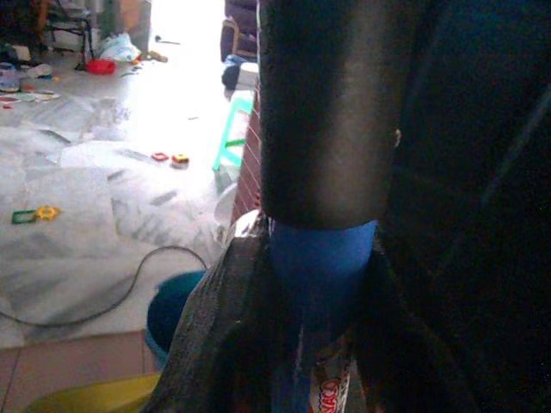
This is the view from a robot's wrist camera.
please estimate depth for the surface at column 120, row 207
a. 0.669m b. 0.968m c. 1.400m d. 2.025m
c
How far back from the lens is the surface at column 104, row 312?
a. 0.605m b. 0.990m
b
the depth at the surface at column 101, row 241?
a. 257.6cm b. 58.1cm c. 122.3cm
c
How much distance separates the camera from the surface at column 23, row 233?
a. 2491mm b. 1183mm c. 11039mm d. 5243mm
b
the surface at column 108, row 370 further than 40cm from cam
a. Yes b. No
a
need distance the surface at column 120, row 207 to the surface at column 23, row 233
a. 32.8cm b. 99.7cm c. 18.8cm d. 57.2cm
a
